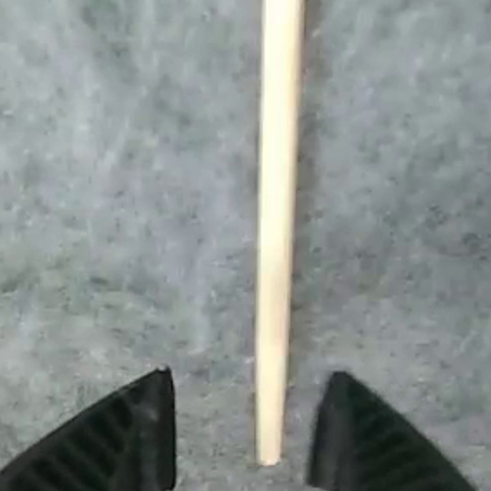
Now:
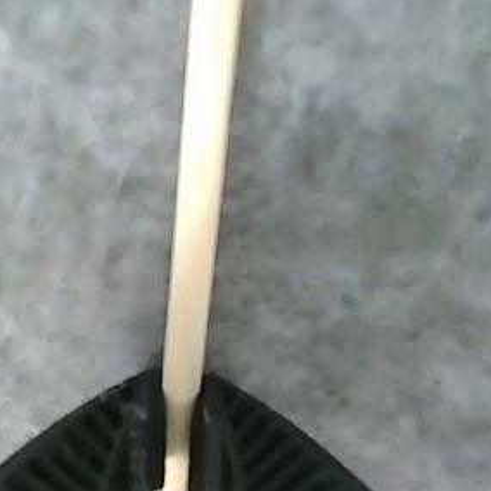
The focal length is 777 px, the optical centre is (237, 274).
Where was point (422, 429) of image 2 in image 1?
out of view
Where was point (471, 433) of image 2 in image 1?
out of view
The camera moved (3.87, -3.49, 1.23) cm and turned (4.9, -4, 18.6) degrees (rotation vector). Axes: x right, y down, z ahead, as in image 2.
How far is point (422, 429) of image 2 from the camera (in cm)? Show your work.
Match in image 1: out of view, so can't triangulate
Estimated depth ≈ 12.4 cm
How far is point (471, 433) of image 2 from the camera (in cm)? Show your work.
Match in image 1: out of view, so can't triangulate
Estimated depth ≈ 12.4 cm
